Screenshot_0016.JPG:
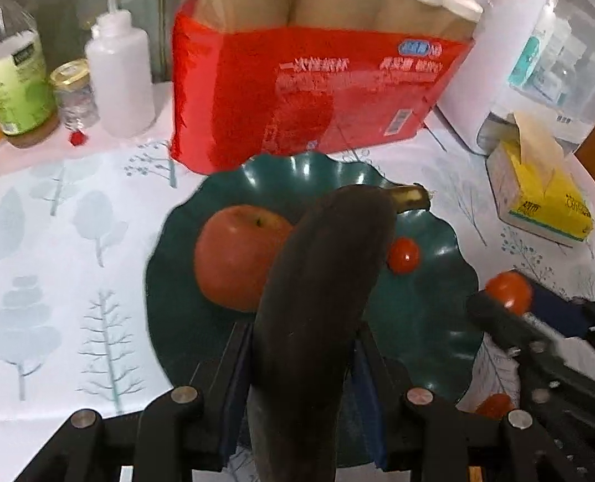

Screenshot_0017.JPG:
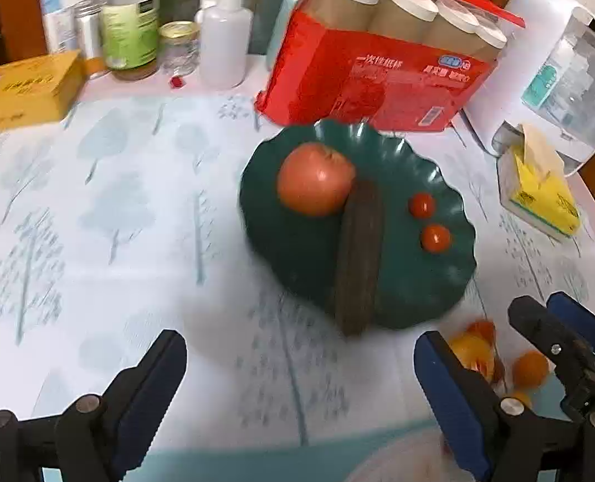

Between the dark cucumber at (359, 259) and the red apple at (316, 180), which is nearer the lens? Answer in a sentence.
Of the two, the red apple at (316, 180) and the dark cucumber at (359, 259), the one nearest the camera is the dark cucumber.
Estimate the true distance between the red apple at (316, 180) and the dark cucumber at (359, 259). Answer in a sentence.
Measured point to point, the red apple at (316, 180) and the dark cucumber at (359, 259) are 8.0 cm apart.
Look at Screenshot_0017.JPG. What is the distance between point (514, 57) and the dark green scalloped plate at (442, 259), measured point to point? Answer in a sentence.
The real-world distance between point (514, 57) and the dark green scalloped plate at (442, 259) is approximately 32.1 cm.
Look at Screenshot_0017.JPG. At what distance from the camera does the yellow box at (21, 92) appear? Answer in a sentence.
Judging by eye, the yellow box at (21, 92) is 27.8 cm from the camera.
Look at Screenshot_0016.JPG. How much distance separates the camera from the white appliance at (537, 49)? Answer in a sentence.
In camera coordinates, the white appliance at (537, 49) has a depth of 32.9 cm.
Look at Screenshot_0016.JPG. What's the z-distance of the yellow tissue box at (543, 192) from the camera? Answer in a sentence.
The z-distance from the camera to the yellow tissue box at (543, 192) is 29.6 cm.
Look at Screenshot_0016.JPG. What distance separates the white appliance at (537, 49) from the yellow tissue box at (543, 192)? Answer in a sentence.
Between the white appliance at (537, 49) and the yellow tissue box at (543, 192), the distance is 22.8 cm.
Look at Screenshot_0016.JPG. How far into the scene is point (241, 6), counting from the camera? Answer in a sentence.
In camera coordinates, point (241, 6) has a depth of 16.0 cm.
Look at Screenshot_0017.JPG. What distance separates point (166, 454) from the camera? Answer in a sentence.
From where the picture was taken, point (166, 454) is about 19.1 cm away.
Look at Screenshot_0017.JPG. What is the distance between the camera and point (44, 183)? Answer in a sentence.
Point (44, 183) has a depth from the camera of 27.7 cm.
